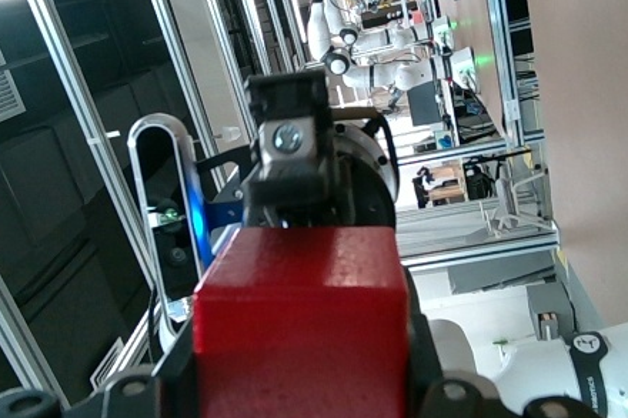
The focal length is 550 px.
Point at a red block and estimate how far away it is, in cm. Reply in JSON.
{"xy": [299, 308], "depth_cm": 12.8}
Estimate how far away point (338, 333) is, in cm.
12.8
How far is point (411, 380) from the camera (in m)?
0.125
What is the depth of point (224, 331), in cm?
12.8
